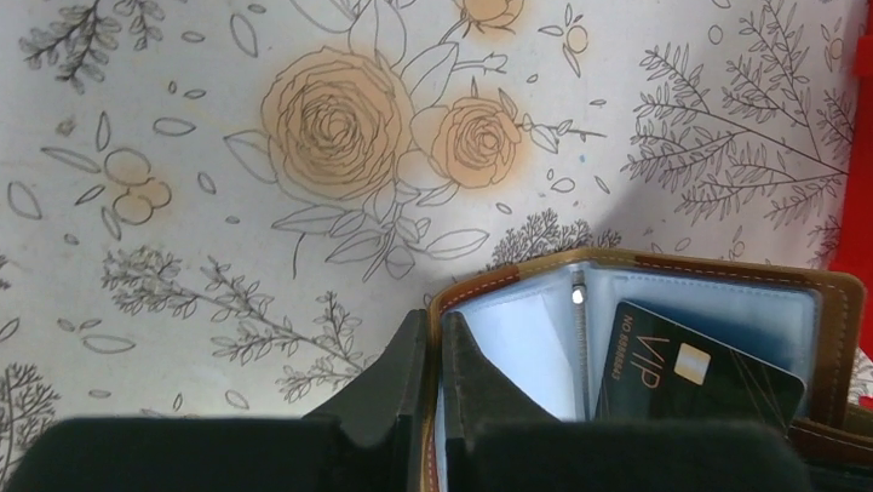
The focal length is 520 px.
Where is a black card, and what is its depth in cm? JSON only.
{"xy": [678, 375], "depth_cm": 15.9}
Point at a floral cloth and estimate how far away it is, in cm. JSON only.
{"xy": [251, 144], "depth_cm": 13.1}
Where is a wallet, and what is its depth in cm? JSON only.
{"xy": [522, 322], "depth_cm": 17.3}
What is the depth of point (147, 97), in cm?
12.0
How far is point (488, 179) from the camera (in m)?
0.157
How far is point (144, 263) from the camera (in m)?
0.129
